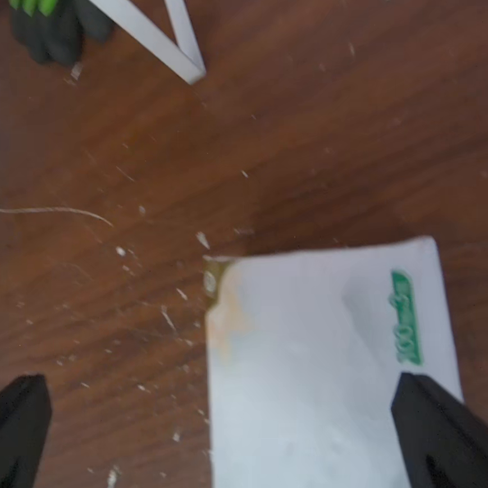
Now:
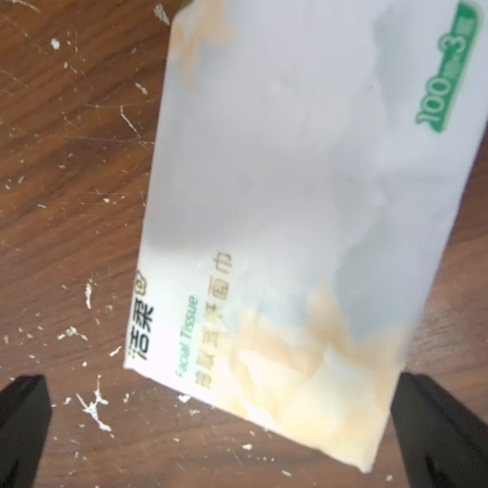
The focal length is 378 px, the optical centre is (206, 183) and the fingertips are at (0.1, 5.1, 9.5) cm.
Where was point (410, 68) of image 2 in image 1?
[377, 322]
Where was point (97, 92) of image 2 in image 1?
[146, 292]
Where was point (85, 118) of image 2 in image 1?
[133, 312]
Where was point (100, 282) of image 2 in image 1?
[124, 470]
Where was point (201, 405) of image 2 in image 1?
out of view
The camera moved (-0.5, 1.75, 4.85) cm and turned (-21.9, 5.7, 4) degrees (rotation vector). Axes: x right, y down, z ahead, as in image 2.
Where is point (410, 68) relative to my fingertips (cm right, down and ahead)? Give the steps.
In image 1: (377, 322)
Lens distortion: small, but non-square pixels can throw off triangulation
Estimated depth: about 13.3 cm
Right of the camera: about 7.2 cm
Down from the camera: about -3.8 cm
From the fingertips = (right, down, depth) - fingertips = (7.2, -3.8, 13.3) - (0.1, 5.1, 9.5) = (7.1, -8.9, 3.8) cm
Would the fingertips close on that exact spot? no
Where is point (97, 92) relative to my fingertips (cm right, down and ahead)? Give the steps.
In image 1: (146, 292)
Lens distortion: small, but non-square pixels can throw off triangulation
Estimated depth: about 18.4 cm
Right of the camera: about -5.3 cm
Down from the camera: about -4.1 cm
From the fingertips = (right, down, depth) - fingertips = (-5.3, -4.1, 18.4) - (0.1, 5.1, 9.5) = (-5.4, -9.2, 8.9) cm
Would the fingertips close on that exact spot? no
